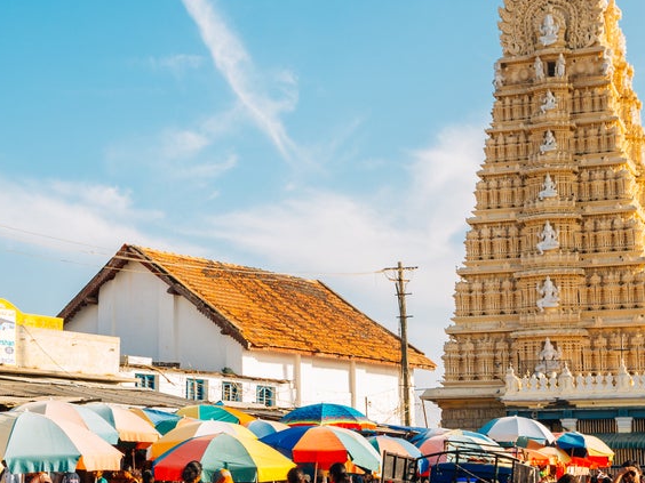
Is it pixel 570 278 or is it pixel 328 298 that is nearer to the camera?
pixel 570 278

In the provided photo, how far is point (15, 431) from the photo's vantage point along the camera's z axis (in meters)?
14.1

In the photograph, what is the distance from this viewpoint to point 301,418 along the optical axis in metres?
22.5

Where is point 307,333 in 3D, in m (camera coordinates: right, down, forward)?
(-0.63, 3.74, 45.07)

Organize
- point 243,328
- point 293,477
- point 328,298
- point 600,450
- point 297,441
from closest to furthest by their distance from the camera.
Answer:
1. point 293,477
2. point 297,441
3. point 600,450
4. point 243,328
5. point 328,298

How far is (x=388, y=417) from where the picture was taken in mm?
48167

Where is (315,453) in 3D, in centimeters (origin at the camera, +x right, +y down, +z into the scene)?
(-12, 347, 1816)

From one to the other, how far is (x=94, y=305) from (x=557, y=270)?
60.3 feet

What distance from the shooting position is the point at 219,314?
1614 inches

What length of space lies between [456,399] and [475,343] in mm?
2274

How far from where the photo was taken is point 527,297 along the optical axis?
42.6m

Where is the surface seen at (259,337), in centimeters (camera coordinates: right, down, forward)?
(-235, 355, 4117)

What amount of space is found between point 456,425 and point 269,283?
10.6 metres

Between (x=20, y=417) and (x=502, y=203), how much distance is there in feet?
105

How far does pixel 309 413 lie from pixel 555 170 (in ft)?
77.0

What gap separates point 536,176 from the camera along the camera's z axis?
4372cm

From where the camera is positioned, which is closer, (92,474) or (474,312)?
(92,474)

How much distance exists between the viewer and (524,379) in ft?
131

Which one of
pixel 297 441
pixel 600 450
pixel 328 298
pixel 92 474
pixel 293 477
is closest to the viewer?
pixel 293 477

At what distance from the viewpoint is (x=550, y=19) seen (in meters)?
45.6

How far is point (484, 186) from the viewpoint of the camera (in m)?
44.9

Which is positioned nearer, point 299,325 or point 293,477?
point 293,477

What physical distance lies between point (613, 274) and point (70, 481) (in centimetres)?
2788
